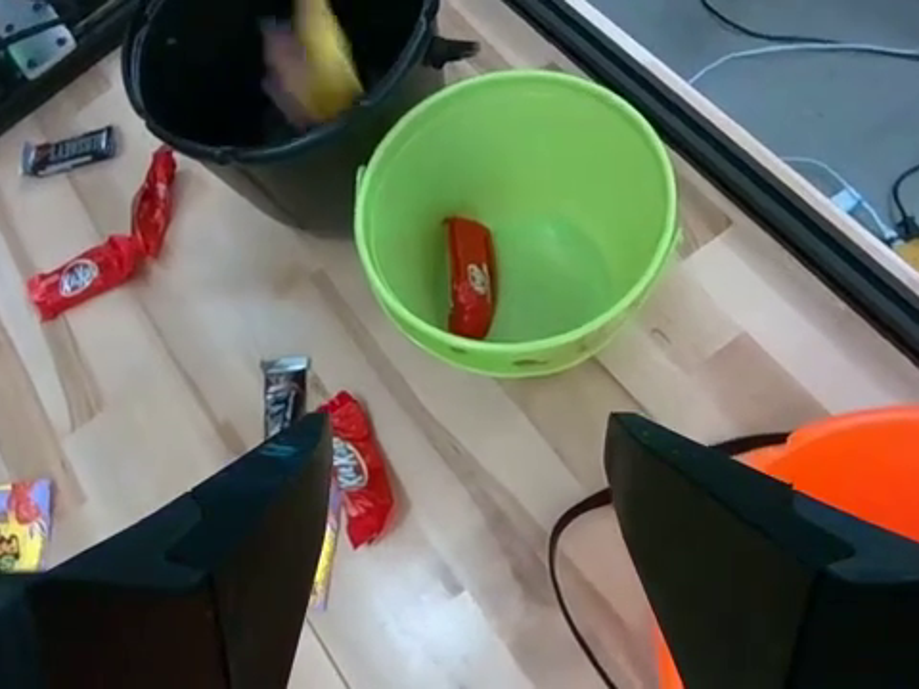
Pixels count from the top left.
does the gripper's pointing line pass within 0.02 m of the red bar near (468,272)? No
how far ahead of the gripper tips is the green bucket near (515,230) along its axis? ~0.310 m
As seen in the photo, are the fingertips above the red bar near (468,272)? No
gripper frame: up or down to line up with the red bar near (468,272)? Down
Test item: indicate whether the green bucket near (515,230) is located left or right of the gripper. Right
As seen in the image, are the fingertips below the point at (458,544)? No
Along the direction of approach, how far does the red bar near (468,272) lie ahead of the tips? ~0.277 m
